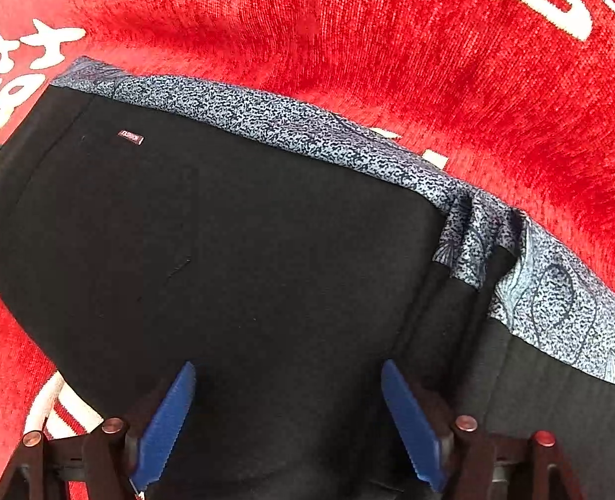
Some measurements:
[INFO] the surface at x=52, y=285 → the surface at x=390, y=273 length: 0.181 meters.
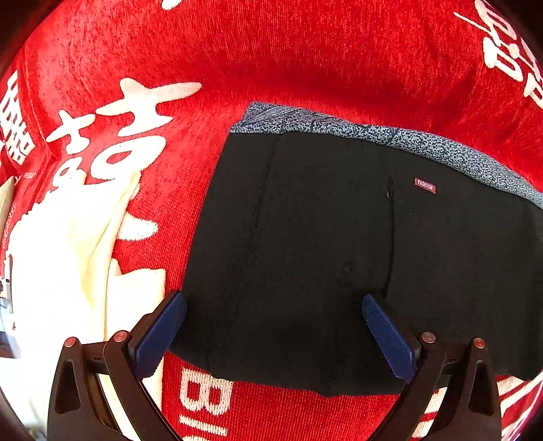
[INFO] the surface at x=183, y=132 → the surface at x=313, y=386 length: 0.249 meters.
